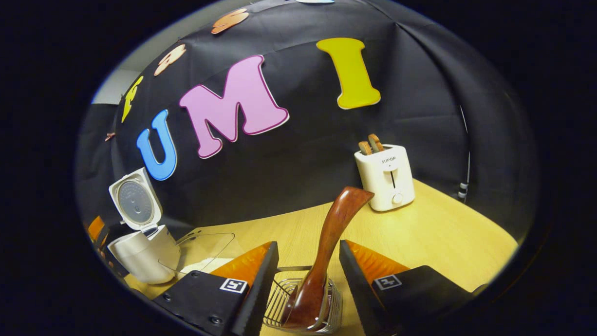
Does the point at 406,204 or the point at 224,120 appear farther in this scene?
the point at 224,120

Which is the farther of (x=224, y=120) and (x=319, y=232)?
(x=224, y=120)

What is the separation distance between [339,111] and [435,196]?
0.407 m

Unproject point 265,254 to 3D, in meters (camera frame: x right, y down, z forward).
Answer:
(-0.028, 0.079, 0.106)

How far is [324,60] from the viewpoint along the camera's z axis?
37.9 centimetres

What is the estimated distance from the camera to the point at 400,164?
315mm

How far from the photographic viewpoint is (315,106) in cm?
44.6

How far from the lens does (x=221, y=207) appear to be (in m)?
0.592

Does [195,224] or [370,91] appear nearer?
[370,91]

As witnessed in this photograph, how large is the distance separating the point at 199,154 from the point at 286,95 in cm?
38.7

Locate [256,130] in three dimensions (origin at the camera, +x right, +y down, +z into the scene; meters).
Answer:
(-0.133, -0.136, 0.467)

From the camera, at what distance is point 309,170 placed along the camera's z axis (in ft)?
1.738

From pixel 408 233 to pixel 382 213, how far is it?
0.124m

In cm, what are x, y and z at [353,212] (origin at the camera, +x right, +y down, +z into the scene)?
(4.5, 4.1, 11.6)

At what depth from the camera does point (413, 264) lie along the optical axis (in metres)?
0.154

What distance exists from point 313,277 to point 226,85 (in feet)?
1.900

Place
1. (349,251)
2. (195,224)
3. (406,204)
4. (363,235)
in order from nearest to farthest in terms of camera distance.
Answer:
1. (349,251)
2. (363,235)
3. (406,204)
4. (195,224)

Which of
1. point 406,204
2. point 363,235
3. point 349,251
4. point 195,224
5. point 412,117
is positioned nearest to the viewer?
point 349,251

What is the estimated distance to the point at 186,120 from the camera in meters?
0.452

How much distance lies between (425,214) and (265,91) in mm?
580

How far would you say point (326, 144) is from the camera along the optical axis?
1.623ft

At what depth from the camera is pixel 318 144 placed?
0.495 m

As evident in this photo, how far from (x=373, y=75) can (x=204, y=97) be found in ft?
1.887
